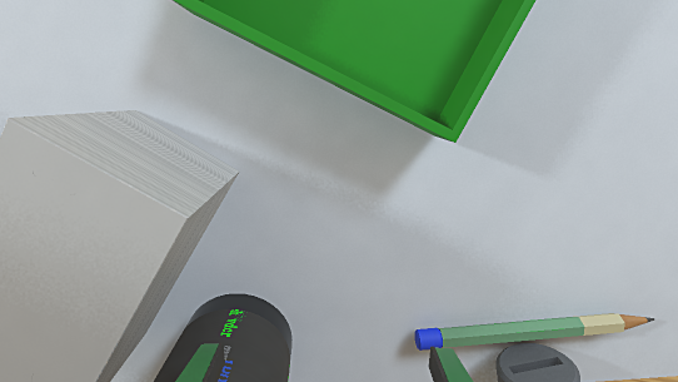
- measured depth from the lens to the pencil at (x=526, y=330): 19.4 cm
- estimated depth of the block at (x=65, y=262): 10.7 cm
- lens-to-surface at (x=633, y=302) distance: 20.4 cm
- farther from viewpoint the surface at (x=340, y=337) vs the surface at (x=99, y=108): the surface at (x=340, y=337)
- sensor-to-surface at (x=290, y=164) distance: 17.5 cm
